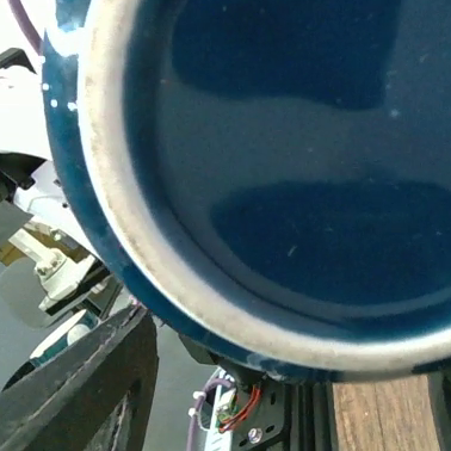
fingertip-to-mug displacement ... 8 millimetres to the right, then 53 millimetres up, then 16 millimetres back
